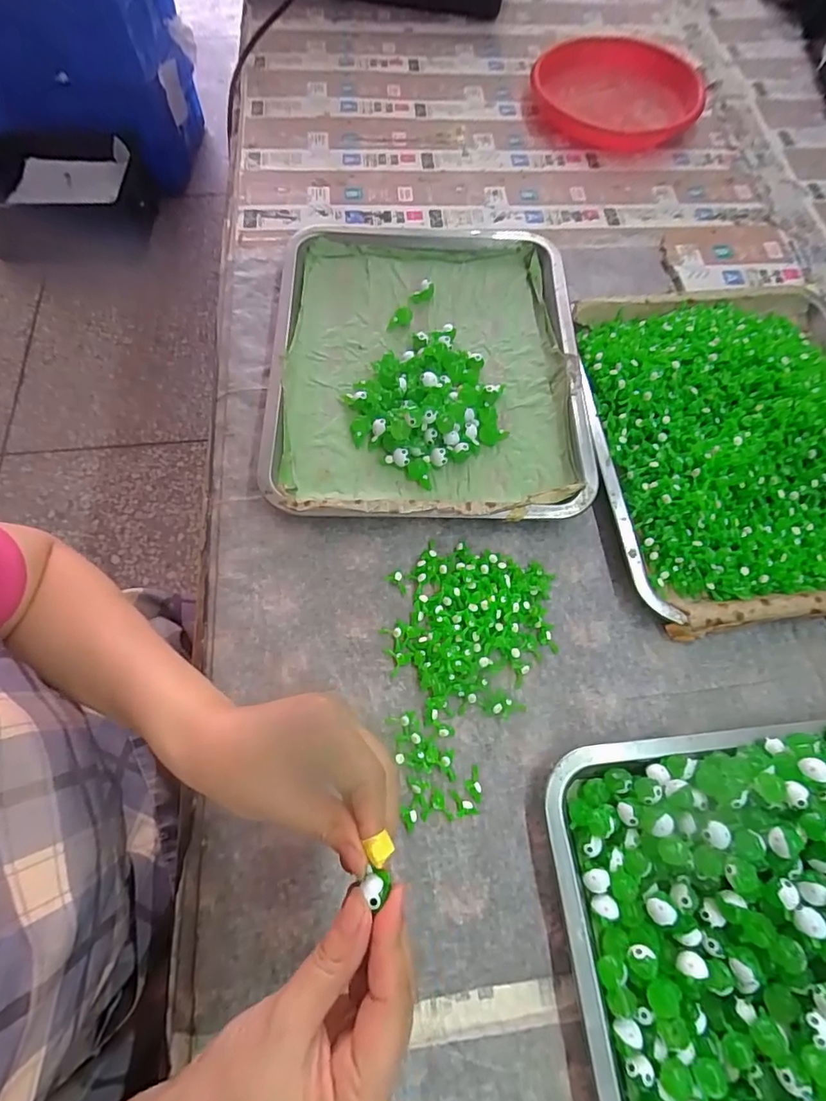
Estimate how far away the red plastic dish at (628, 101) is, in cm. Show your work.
Edge pixels: (531, 94), (706, 94)
True size ≈ 20.5 cm
Size in the image = 706 − 531 = 175 px
Focal length ≈ 510 px
Depth = focal length × true size ÷ size in the image = 510 × 20.5 ÷ 175 = 59.7 cm
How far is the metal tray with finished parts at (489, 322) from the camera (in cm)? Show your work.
Edge pixels: (259, 451), (594, 451)
True size ≈ 29.3 cm
Size in the image = 594 − 259 = 335 px
Depth = focal length × true size ÷ size in the image = 510 × 29.3 ÷ 335 = 44.6 cm
